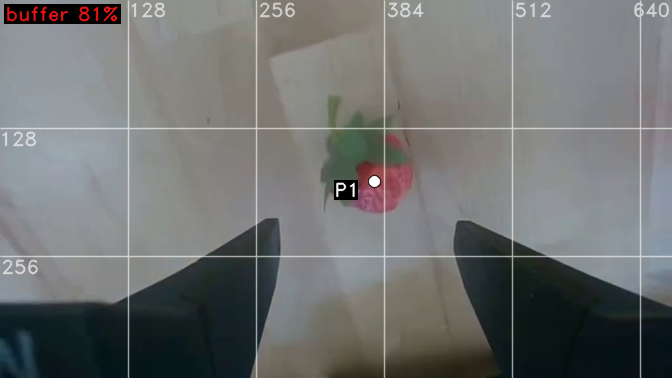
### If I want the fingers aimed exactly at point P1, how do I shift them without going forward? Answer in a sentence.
It needs 0.3 cm to the right and 1.7 cm up.

